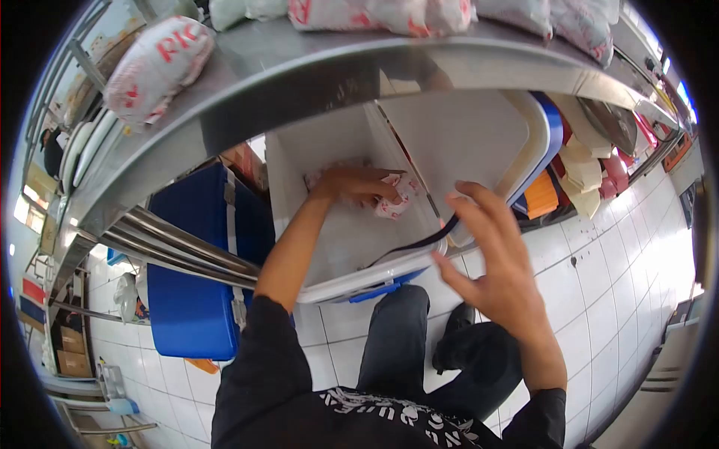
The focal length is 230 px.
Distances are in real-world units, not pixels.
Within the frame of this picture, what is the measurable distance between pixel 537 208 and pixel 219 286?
1.002m

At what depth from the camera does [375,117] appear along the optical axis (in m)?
0.555

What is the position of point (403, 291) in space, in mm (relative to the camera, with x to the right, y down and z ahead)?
(116, 158, 568)

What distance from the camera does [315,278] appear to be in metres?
0.663

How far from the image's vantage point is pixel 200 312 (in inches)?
15.59

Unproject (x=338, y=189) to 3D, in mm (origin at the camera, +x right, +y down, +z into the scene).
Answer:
(-33, -66, 364)

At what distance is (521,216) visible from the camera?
27.31 inches

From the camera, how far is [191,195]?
1.397 ft

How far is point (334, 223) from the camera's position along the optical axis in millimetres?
726

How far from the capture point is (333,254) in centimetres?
69.4

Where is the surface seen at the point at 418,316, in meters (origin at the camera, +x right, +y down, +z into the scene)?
(0.153, 0.222, 0.543)

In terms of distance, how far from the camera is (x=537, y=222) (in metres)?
0.737

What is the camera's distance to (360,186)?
36.4 centimetres
